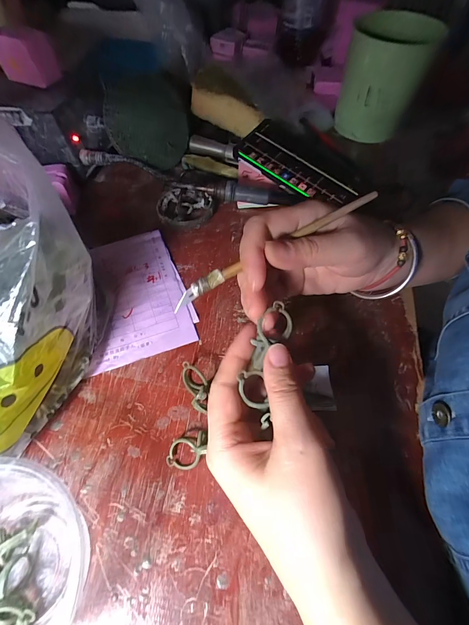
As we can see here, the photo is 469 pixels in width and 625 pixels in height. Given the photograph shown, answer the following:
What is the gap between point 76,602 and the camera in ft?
0.613

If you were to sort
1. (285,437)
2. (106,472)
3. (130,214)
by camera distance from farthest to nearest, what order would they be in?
1. (130,214)
2. (106,472)
3. (285,437)

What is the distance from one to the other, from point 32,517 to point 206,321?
0.634 feet

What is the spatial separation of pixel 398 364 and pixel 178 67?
51.2 centimetres

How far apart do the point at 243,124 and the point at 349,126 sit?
16.7 centimetres

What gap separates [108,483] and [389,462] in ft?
0.700

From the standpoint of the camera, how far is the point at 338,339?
285 millimetres

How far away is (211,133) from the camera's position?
46.2 centimetres

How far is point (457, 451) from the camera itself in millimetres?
192

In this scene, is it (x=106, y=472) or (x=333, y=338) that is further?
(x=333, y=338)

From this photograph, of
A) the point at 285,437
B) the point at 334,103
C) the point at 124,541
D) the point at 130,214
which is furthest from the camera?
the point at 334,103

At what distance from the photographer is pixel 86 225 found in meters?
0.385

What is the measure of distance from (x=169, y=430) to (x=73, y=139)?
35.4 centimetres

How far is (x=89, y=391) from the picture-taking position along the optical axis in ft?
0.839

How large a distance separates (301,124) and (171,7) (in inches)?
8.96

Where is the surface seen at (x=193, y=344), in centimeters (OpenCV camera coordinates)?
(-3.9, 3.0, 27.8)

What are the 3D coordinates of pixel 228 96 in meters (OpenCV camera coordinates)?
(-0.009, -0.300, 0.414)

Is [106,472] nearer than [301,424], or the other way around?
[301,424]

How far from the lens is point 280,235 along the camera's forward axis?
0.657 feet

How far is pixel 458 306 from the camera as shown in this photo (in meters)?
0.240

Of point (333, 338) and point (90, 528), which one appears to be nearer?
point (90, 528)

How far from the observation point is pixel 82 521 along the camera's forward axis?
20.8cm

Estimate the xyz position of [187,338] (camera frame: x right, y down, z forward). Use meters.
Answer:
(-0.045, 0.025, 0.280)
